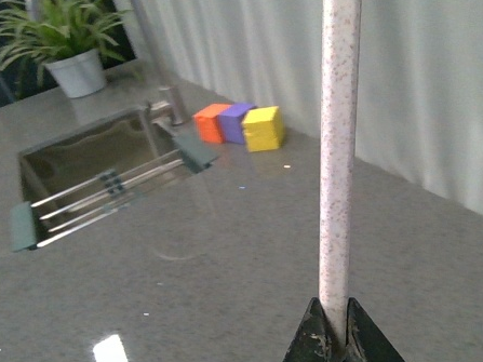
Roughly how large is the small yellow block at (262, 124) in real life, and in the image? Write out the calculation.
Physical span ≈ 8.1 cm
Edges: (259, 108), (267, 149)
Apparent span = √((267 - 259)² + (149 - 108)²) = 42 px
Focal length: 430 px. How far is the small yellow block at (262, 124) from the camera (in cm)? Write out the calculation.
Depth = focal length · physical span / apparent span = 430 · 8.1 / 42 = 82.9 cm
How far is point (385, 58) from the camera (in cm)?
55.0
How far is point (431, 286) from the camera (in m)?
0.445
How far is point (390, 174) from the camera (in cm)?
63.7
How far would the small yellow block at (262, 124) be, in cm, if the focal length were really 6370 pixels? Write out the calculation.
Depth = focal length · physical span / apparent span = 6370 · 8.1 / 42 = 1228.5 cm
